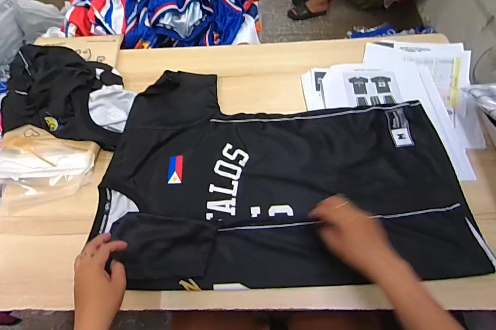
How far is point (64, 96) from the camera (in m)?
0.60
